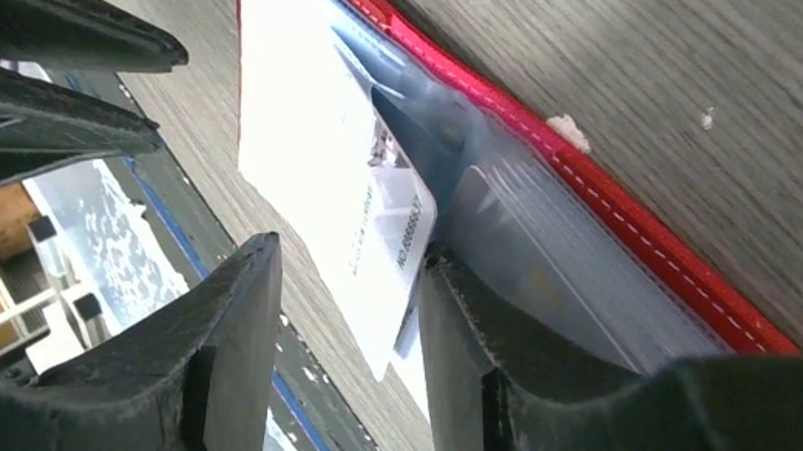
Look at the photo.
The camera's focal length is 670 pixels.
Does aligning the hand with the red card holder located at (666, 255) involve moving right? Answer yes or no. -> Yes
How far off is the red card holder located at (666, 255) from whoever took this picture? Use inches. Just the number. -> 4.4
